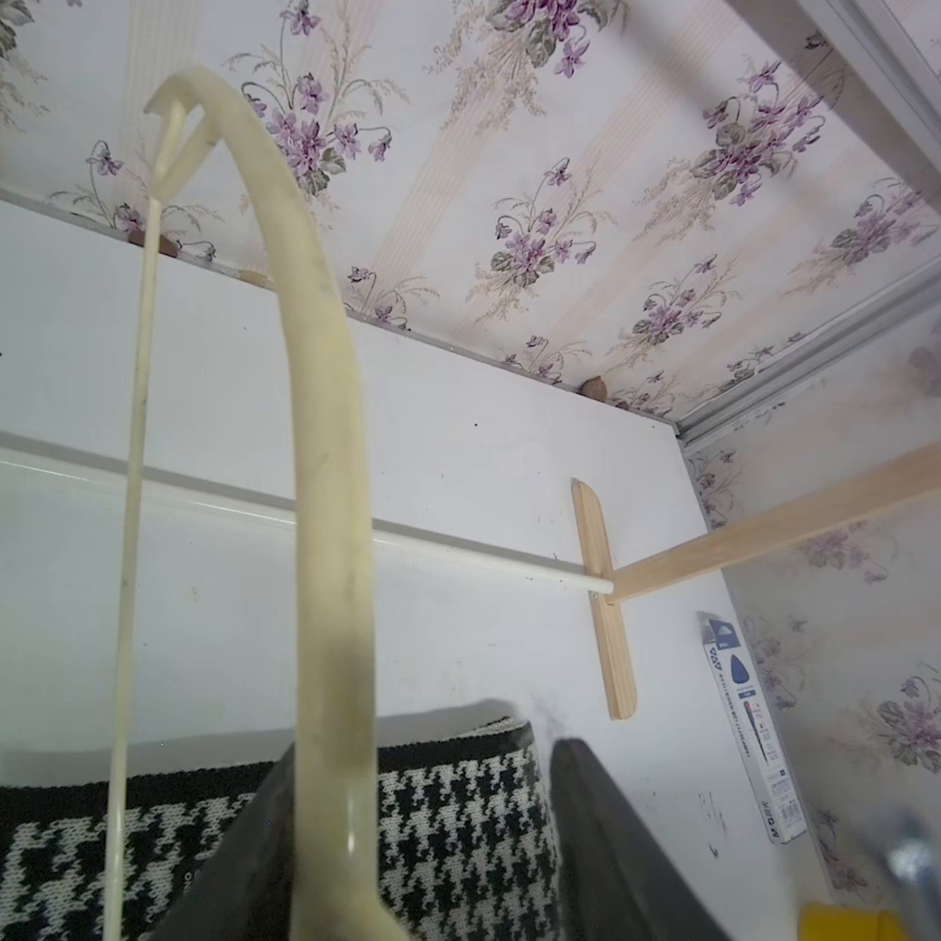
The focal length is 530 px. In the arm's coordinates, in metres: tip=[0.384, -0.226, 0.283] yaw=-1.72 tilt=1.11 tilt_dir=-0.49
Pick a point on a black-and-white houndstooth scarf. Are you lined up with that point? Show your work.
Black-and-white houndstooth scarf: pixel (6, 880)
Going straight down, the gripper lands at: (171, 788)
Offset right in the image ≈ -0.059 m
Offset up in the image ≈ -0.034 m
Image right, in the arm's axes = (cos(yaw), sin(yaw)) = (cos(-1.72), sin(-1.72)) = (-0.149, -0.989)
Image up, in the arm's axes = (-sin(yaw), cos(yaw)) = (0.989, -0.149)
Move = offset right * image right + offset up * image up = -0.059 * (-0.149, -0.989) + (-0.034) * (0.989, -0.149) = (-0.025, 0.063) m
New position = tip + move = (0.384, -0.226) + (-0.025, 0.063) = (0.359, -0.163) m
Distance to move = sqrt((-0.025)^2 + 0.063^2) = 0.068 m
Lined up (within 0.02 m)? 0.068 >= 0.02, so no
